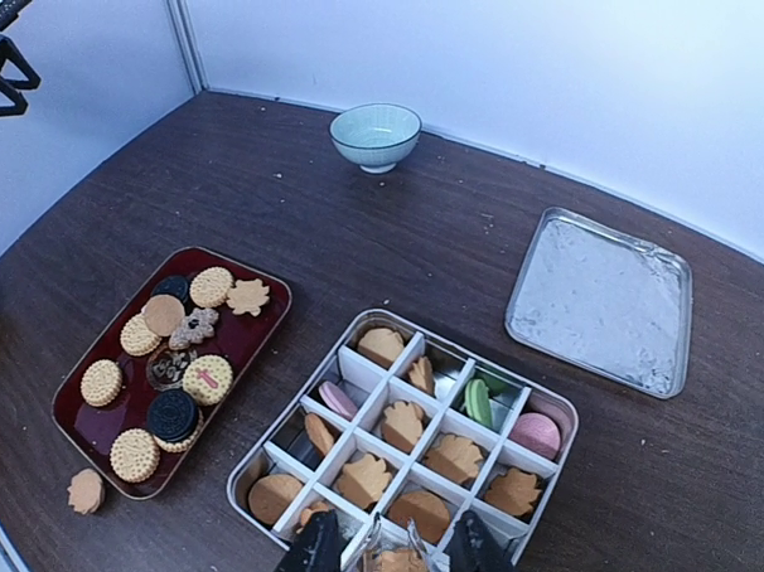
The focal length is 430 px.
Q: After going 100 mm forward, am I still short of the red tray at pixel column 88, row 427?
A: yes
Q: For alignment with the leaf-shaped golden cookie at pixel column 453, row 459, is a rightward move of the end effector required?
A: yes
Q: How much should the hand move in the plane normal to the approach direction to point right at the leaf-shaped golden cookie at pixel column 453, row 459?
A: 4.3 cm right; 12.7 cm down
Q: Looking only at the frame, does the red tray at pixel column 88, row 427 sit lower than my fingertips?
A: no
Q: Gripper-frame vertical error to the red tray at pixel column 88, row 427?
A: 15.4 cm down
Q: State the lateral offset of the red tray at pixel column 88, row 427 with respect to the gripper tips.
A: 28.5 cm left
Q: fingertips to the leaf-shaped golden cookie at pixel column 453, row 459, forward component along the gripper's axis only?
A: 15.1 cm
